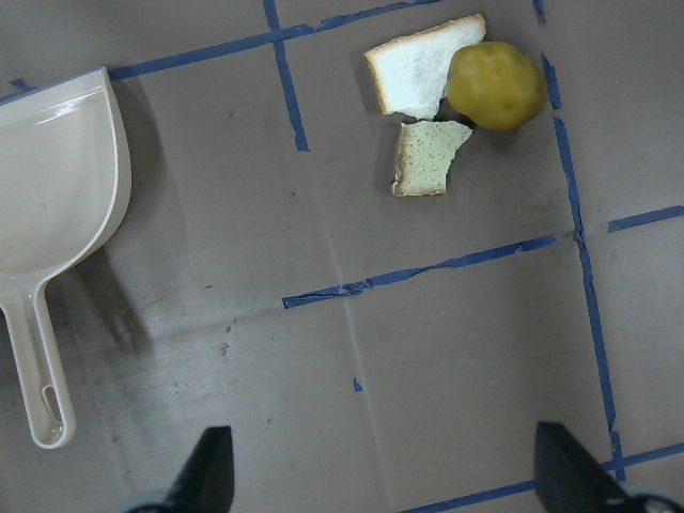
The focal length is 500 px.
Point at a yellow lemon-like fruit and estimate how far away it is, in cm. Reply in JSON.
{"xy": [494, 86], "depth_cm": 40.5}
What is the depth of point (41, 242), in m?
0.46
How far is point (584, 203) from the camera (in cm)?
47.0
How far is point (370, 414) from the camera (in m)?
0.49
